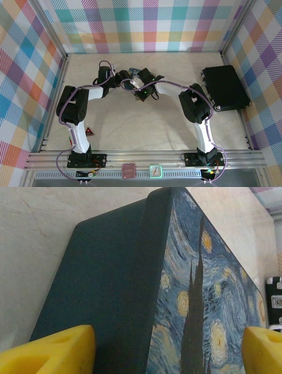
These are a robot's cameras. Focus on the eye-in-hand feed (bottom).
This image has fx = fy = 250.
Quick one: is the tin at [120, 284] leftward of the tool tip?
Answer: yes
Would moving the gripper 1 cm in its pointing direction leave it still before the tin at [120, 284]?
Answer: yes
